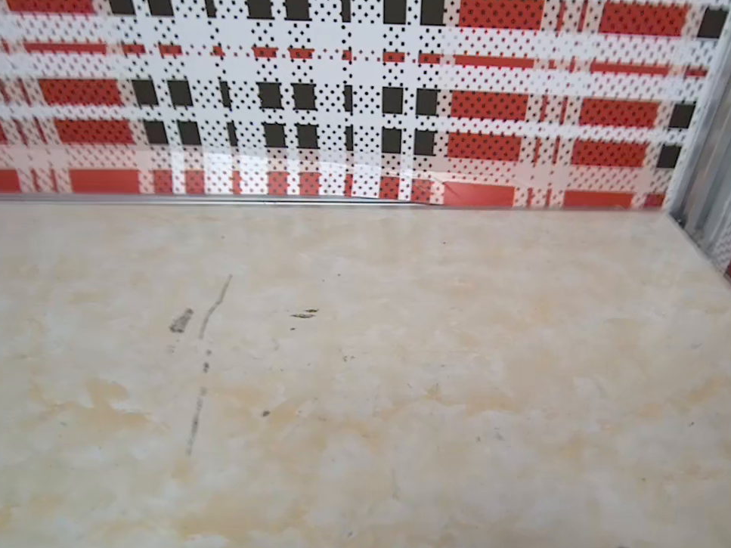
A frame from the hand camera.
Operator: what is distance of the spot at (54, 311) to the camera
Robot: Maybe 13.2 in.
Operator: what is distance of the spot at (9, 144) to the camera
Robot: Maybe 20.0 in.
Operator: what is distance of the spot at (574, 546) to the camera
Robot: Maybe 7.9 in.
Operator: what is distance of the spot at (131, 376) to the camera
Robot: Maybe 11.4 in.
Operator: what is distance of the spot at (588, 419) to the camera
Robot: Maybe 10.1 in.
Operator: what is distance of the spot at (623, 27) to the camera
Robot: Maybe 16.4 in.
